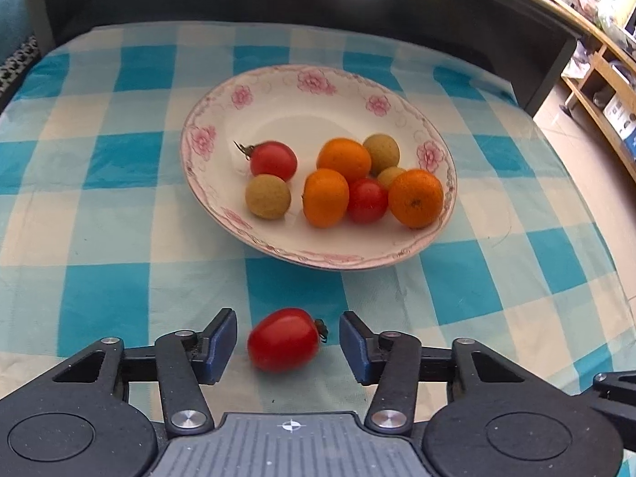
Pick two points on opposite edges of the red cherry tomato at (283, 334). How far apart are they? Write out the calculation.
Physical span ~ 2.9 cm
Endpoints: (273, 312), (298, 367)
Apparent span = sqrt((298 - 273)**2 + (367 - 312)**2) = 60 px
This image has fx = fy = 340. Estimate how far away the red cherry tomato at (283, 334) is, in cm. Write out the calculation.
Distance from the camera = focal length * physical span / apparent span = 340 * 2.9 / 60 = 16.4 cm
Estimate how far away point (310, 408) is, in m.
0.157
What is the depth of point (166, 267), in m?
0.185
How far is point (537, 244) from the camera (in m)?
0.226
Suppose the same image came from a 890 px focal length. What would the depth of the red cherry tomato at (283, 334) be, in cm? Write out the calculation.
Distance from the camera = focal length * physical span / apparent span = 890 * 2.9 / 60 = 43.0 cm
